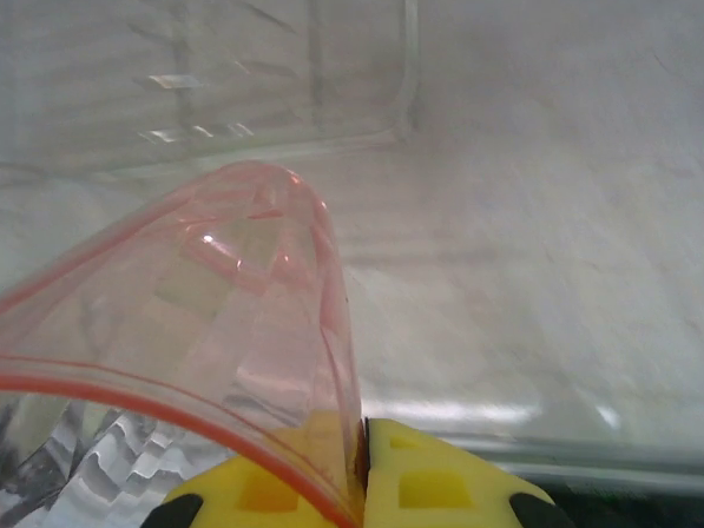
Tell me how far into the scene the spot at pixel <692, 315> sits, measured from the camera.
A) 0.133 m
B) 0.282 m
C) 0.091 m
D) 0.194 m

B

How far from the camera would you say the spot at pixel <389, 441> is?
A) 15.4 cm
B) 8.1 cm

B

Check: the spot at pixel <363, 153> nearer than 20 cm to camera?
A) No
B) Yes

A

